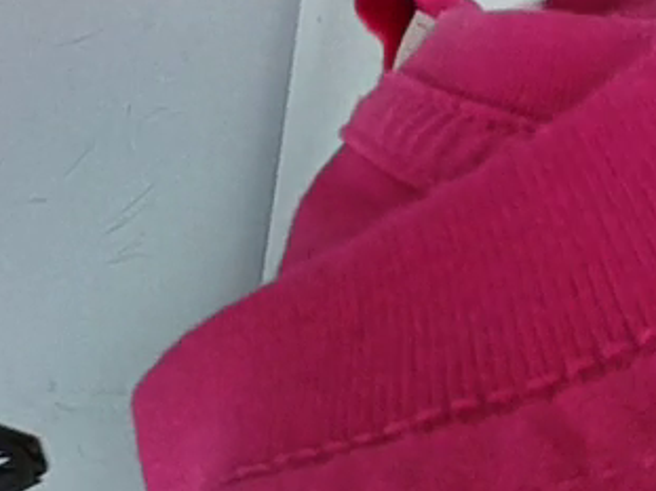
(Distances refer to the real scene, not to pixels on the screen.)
Please determine how far apart pixel (148,28) and pixel (226,180) are. Tell me briefly. That's roughly 135 millimeters.
In three-dimensional space, how far apart are pixel (152,165) and pixel (302,188)? Tell me briefly. Best guess: 112 millimeters.
Guess how far pixel (214,258) is from the lens. Tell me briefly. About 578 millimeters from the camera.
Which one is deeper in the image, pixel (148,28) or pixel (123,422)? Tell me briefly. The more distant is pixel (123,422).
How far is pixel (152,165) from where the picture was taken? Tell me briefly. Close to 525 millimeters.
Check whether the distance from the camera to pixel (190,70) exceeds 300 millimeters. Yes
what is distance of pixel (226,180) to the camera
Tell me briefly. Somewhere near 562 millimeters.
